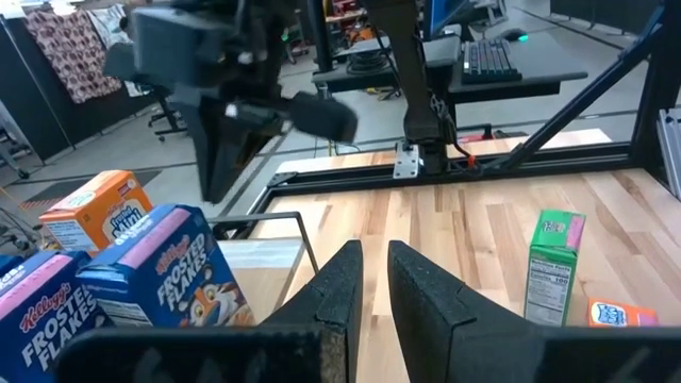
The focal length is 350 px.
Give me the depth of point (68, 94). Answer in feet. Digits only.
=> 14.9
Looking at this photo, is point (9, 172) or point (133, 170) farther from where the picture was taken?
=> point (9, 172)
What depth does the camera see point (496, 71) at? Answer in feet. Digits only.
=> 3.2
